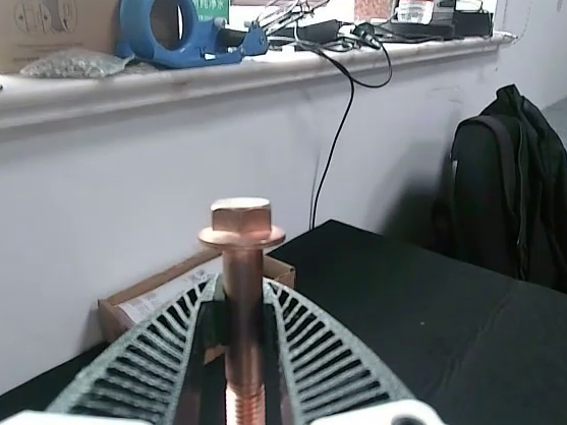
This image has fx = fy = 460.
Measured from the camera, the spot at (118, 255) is 46.7 cm away.
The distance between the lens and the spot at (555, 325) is 52.5 cm.
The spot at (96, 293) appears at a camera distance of 45.9 cm.
